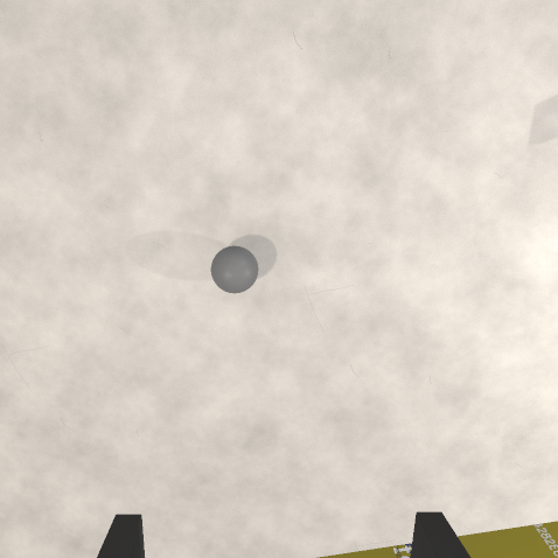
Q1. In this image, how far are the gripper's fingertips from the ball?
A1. 0.288 meters

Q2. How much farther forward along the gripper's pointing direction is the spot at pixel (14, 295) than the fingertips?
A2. 0.338 meters

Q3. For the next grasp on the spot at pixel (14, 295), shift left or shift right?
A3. left

